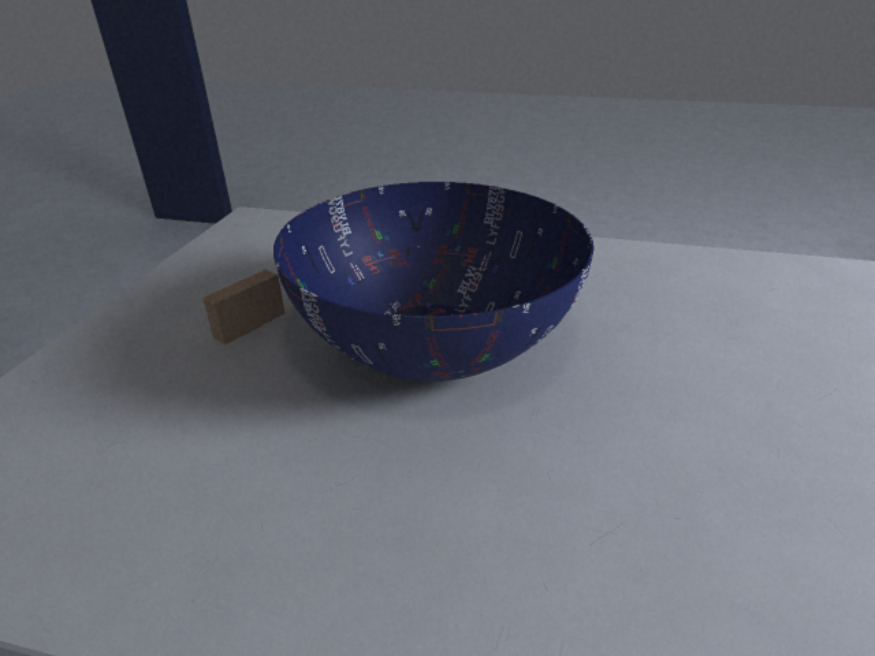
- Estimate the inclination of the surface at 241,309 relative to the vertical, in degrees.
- Roughly 0 degrees.
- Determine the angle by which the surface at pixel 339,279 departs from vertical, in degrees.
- Roughly 39 degrees.
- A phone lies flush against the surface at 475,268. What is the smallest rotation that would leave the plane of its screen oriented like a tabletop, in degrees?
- Roughly 47 degrees.
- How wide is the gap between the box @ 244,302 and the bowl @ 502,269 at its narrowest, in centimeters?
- Roughly 4.2 cm.
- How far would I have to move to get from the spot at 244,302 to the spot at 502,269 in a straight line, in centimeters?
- Roughly 23.6 cm.
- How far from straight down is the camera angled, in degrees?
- Roughly 57 degrees.
